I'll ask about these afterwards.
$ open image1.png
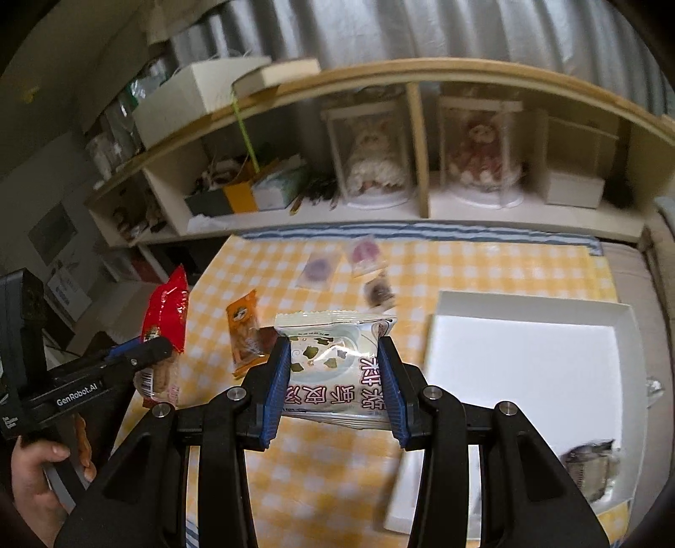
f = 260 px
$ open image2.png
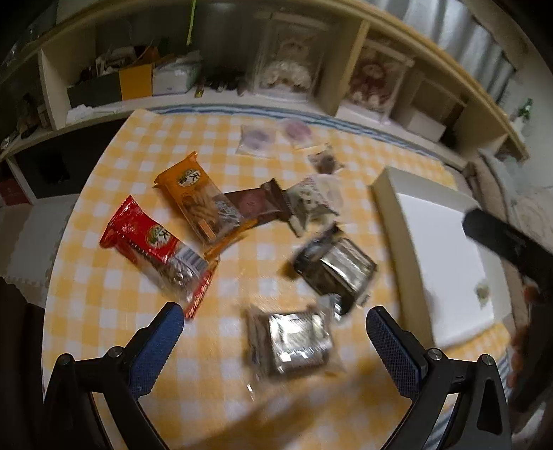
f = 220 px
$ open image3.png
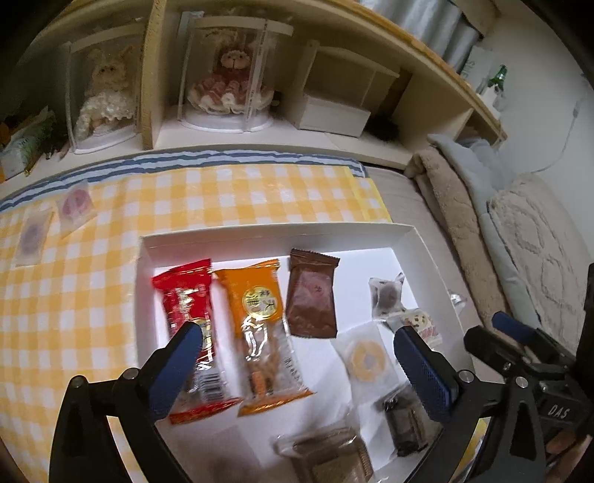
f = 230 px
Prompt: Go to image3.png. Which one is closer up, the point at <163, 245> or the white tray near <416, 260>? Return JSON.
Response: {"answer": "point at <163, 245>"}

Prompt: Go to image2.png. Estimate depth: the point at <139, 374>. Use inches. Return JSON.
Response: {"answer_in": 2.1}

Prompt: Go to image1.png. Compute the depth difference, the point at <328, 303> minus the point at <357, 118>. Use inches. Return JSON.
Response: {"answer_in": -2.4}

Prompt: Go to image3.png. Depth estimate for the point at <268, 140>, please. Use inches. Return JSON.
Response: {"answer_in": 13.4}

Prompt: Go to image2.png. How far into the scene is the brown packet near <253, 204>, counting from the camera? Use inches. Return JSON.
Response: {"answer_in": 10.3}

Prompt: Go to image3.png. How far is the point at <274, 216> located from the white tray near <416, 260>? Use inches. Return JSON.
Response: {"answer_in": 7.0}

